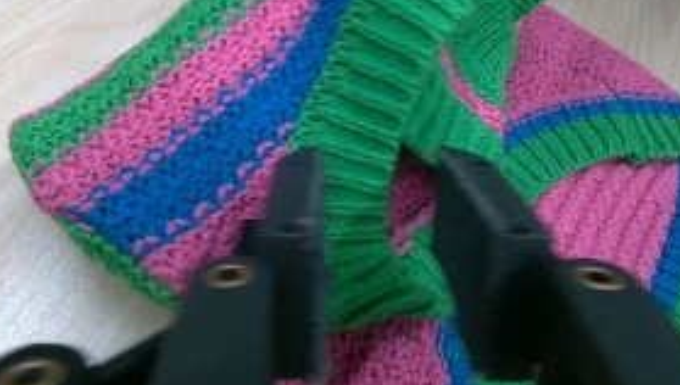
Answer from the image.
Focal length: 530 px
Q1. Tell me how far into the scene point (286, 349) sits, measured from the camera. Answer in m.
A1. 0.074 m

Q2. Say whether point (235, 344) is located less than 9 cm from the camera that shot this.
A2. yes

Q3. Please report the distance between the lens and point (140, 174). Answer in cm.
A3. 10.8 cm

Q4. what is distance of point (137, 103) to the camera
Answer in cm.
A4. 11.2 cm

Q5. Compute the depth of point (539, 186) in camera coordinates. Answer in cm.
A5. 15.7 cm

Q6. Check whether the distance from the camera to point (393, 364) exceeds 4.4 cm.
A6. yes

